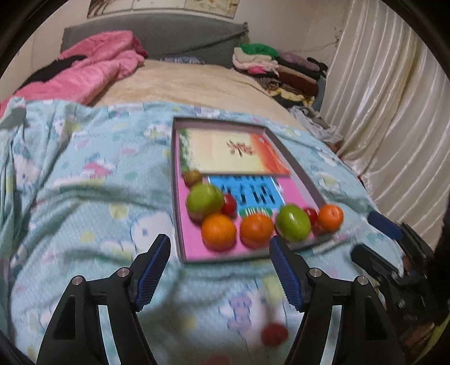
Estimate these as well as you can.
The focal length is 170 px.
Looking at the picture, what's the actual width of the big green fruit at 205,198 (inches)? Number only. 1.6
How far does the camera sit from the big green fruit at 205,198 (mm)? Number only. 179
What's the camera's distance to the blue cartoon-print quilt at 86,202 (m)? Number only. 0.179
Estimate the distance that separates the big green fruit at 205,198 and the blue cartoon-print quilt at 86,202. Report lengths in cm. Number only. 16.2
